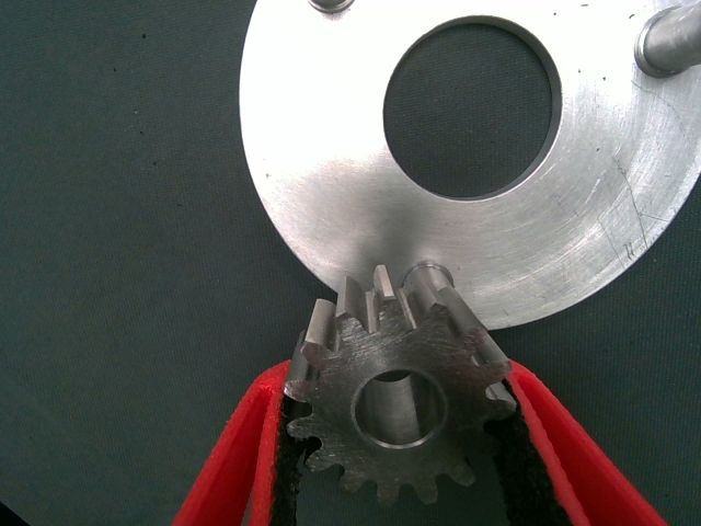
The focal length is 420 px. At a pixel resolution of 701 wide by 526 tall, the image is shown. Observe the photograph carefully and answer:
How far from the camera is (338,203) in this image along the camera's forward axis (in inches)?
5.23

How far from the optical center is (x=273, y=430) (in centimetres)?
7.1

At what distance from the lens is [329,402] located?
75mm

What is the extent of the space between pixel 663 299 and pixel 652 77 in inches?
2.76

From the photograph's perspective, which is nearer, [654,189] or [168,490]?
[654,189]

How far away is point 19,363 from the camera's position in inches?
6.48

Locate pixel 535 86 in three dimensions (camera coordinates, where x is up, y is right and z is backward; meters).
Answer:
(0.055, 0.054, -0.125)

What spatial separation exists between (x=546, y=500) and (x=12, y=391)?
0.649 ft

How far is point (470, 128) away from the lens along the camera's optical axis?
12.9 cm

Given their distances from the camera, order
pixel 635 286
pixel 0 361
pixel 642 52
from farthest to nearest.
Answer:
pixel 0 361
pixel 635 286
pixel 642 52

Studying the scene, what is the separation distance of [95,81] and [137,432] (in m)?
0.131

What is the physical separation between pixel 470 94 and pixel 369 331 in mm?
89

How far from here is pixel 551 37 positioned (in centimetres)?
11.5

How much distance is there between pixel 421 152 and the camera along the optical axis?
0.132 meters

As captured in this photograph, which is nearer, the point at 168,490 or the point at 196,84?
the point at 196,84

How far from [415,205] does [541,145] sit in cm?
4.3

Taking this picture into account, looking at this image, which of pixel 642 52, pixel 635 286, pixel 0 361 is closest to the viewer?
pixel 642 52

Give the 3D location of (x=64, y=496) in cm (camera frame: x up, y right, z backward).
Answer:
(-9.9, -12.6, -18.2)

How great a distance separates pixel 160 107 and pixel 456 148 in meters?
0.095

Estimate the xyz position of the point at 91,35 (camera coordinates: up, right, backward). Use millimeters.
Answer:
(73, -82, -130)

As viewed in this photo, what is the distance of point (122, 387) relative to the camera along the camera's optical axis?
164mm

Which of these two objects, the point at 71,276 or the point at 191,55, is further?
the point at 71,276

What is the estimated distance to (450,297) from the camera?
8.5 centimetres
